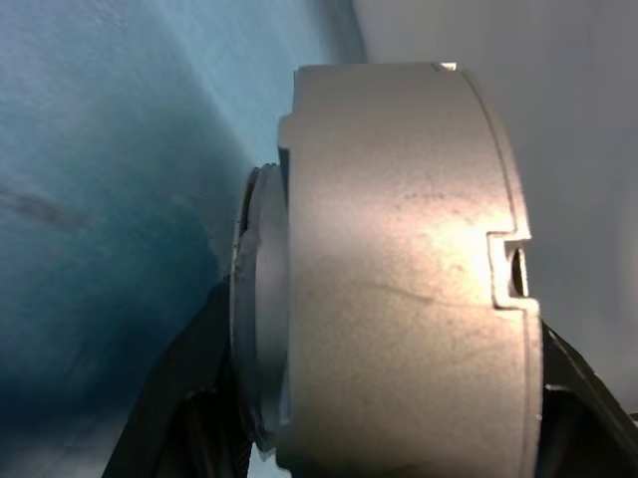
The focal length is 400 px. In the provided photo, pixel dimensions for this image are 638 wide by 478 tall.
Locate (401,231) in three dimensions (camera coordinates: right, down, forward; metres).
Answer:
(0.012, -0.002, 0.057)

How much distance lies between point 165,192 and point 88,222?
0.03 meters

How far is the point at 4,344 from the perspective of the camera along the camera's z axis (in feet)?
0.23

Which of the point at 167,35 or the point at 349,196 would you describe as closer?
the point at 349,196

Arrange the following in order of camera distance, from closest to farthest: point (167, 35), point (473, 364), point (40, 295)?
point (473, 364) < point (40, 295) < point (167, 35)

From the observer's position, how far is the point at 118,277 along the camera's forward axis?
0.09 meters

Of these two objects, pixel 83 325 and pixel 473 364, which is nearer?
pixel 473 364

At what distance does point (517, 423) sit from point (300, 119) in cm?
5.7

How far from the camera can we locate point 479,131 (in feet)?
0.21

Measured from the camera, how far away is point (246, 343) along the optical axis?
0.07m

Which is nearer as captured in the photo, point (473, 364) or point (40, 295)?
point (473, 364)

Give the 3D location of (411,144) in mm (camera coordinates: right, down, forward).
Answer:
(15, -15, 62)

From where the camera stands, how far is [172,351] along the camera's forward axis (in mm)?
70

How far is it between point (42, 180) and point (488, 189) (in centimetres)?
8.5

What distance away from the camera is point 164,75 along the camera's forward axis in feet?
0.37

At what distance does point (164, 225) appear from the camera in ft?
0.34

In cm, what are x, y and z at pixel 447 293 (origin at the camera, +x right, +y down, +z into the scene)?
(1.8, 0.7, 5.6)

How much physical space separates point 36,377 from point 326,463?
0.06 m

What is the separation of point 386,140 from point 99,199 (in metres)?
0.07

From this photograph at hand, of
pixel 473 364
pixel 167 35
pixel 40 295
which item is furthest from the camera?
pixel 167 35

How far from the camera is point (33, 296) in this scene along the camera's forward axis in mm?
75

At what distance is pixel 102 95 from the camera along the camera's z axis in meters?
0.10
